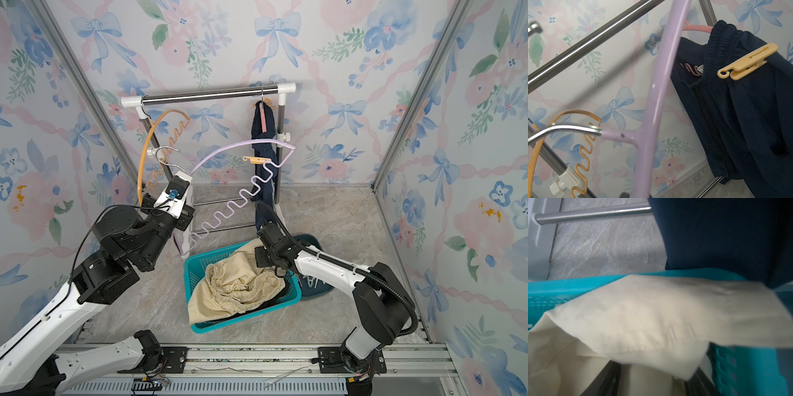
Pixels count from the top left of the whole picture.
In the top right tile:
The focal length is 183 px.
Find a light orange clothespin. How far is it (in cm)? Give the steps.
Position in the image: (748, 61)
Edge pixels: (722, 78), (777, 47)
Size in the image = √((777 - 722)² + (78 - 47)²) = 63 px
Physical size ≈ 7.4 cm
Depth = focal length · physical size / size in the image = 183 · 7.4 / 63 = 21.5 cm
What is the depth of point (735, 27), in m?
0.263
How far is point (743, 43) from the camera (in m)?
0.246
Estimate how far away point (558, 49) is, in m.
0.529
